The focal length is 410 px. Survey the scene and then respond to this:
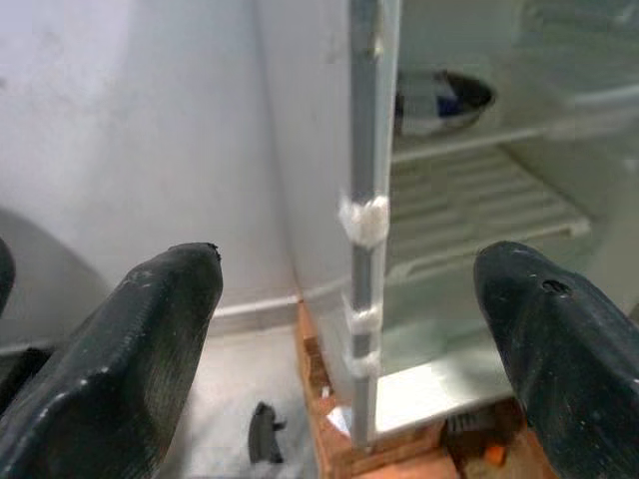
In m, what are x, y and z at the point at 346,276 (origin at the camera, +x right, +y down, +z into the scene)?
(0.023, 0.033, 0.365)

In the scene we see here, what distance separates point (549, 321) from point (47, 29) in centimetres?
71.6

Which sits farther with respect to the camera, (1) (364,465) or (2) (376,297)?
(1) (364,465)

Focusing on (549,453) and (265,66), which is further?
(265,66)

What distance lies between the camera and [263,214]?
32.05 inches

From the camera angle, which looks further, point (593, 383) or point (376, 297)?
point (376, 297)

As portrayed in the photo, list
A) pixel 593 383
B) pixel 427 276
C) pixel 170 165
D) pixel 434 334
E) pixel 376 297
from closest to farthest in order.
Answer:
pixel 593 383, pixel 376 297, pixel 427 276, pixel 434 334, pixel 170 165

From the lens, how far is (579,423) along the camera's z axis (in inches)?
2.49

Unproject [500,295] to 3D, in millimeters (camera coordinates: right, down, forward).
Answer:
(39, 12, 87)

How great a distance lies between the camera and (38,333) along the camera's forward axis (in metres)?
0.872

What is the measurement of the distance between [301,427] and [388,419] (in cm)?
29.7

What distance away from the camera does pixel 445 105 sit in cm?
41.3

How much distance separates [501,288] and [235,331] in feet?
3.115

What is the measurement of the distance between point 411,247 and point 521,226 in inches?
6.18

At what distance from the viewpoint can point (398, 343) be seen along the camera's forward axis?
59.4cm

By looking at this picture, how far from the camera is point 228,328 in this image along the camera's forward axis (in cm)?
96.6

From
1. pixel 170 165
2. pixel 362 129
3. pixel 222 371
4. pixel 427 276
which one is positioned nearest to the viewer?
pixel 362 129

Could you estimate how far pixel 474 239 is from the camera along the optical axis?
0.512 m

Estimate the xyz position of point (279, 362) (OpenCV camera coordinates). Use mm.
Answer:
(-98, 282, 925)

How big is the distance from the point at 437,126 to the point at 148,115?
0.483 meters

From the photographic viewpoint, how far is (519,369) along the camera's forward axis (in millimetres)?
79

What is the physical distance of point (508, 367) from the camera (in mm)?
85

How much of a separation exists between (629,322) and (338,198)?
26.2cm
